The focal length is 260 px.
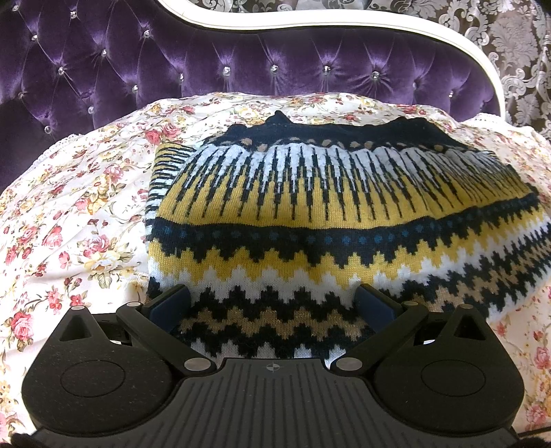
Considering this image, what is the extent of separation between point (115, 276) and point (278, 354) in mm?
115

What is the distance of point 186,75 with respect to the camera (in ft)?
1.30

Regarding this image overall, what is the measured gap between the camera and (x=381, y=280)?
0.13m

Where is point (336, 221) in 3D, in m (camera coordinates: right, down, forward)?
(0.039, -0.005, 0.153)

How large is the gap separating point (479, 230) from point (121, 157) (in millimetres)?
327

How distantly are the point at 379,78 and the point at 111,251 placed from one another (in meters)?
0.48

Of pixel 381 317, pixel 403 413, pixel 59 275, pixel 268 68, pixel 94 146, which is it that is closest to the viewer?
pixel 403 413

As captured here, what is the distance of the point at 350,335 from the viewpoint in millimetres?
118

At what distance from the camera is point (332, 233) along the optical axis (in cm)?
14.8

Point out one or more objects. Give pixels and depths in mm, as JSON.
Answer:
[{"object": "knitted sweater", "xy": [310, 221], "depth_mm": 153}, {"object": "striped sleeve cuff", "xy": [165, 172], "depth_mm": 189}, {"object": "tufted purple headboard", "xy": [240, 59], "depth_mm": 389}, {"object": "floral bedspread", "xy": [68, 214], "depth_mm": 175}]

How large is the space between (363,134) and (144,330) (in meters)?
0.25

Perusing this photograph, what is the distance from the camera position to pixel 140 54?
0.35 metres

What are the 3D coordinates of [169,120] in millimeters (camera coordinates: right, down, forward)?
(-131, -138, 287)

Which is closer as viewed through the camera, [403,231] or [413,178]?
[403,231]

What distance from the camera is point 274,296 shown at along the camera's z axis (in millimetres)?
129

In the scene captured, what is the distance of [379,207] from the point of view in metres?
0.16

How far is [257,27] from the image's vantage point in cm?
36.3

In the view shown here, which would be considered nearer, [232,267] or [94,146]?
[232,267]
